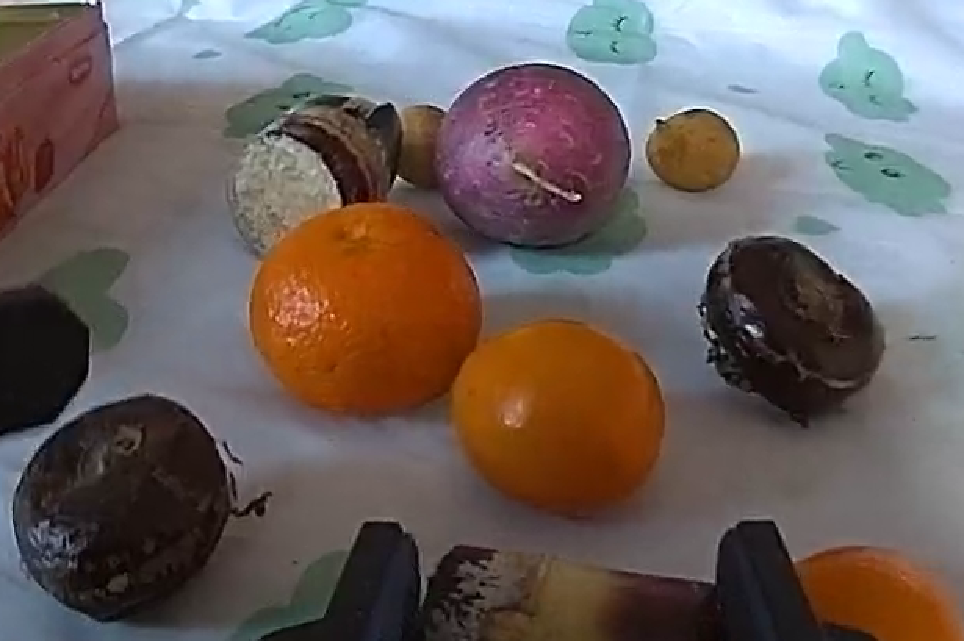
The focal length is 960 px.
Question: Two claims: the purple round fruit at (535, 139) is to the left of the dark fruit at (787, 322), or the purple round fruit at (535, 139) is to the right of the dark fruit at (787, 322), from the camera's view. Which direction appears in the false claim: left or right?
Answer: right

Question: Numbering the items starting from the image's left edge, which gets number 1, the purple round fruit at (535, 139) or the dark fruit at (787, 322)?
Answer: the purple round fruit

